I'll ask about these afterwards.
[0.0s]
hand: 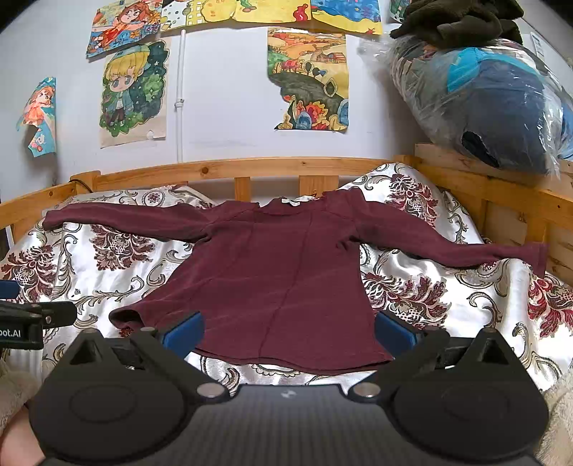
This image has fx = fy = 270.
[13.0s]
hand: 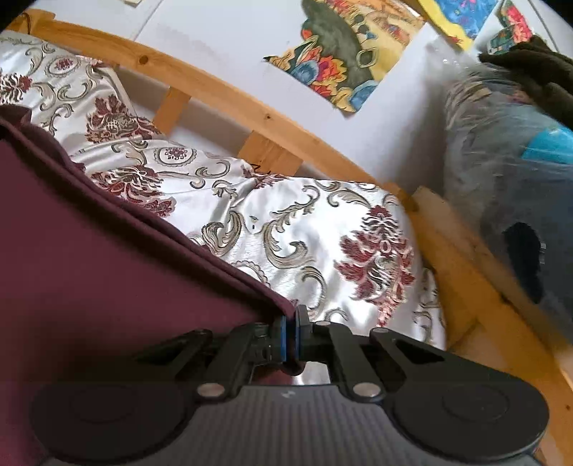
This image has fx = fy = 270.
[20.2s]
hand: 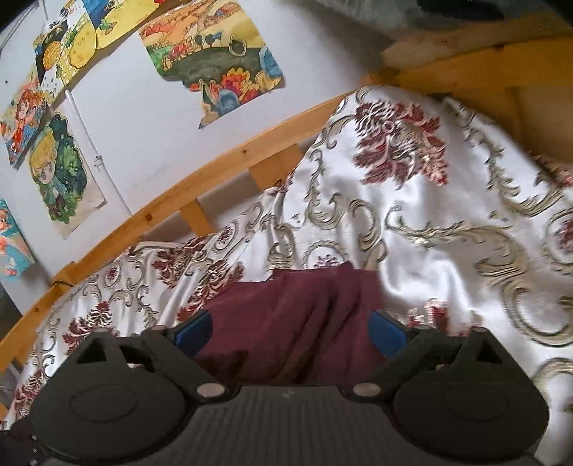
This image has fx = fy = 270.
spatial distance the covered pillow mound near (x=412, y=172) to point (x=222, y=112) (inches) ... 18.8
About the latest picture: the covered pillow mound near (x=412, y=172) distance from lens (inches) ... 11.2
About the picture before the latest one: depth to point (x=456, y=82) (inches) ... 16.9
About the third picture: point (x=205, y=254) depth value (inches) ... 21.0
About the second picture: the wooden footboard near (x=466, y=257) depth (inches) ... 15.6
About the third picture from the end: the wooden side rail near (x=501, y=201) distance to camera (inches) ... 17.0
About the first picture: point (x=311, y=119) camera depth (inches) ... 30.2
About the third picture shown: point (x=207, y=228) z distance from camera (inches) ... 24.0
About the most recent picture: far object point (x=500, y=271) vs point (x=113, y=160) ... point (x=113, y=160)
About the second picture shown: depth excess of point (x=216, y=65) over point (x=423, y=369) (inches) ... 15.1
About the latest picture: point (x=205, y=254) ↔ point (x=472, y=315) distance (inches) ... 19.3
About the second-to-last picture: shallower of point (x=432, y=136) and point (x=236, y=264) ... point (x=236, y=264)
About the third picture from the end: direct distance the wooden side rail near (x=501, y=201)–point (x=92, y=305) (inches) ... 32.1
